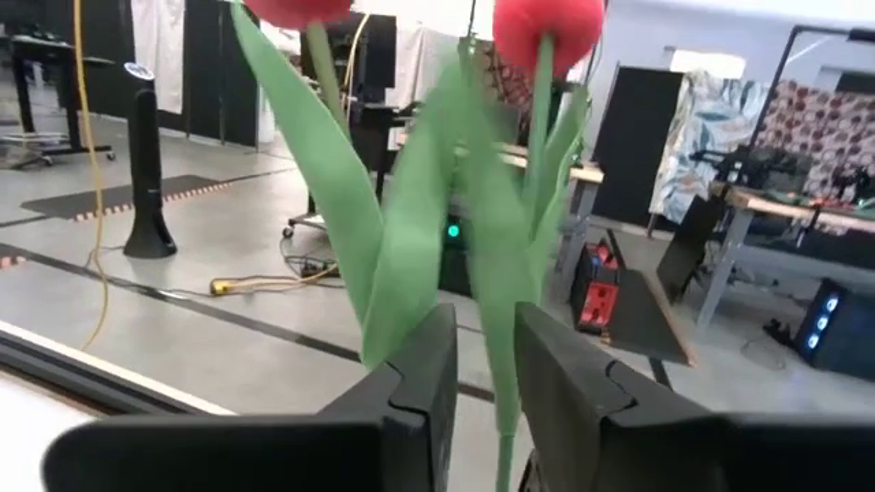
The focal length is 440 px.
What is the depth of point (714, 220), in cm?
307.1
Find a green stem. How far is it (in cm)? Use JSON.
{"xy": [317, 36], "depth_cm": 11.8}
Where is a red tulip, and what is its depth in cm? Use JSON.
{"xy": [569, 19], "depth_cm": 12.4}
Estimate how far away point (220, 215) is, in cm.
331.2
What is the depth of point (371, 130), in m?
2.809
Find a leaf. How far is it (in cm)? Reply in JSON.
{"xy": [330, 164], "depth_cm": 10.6}
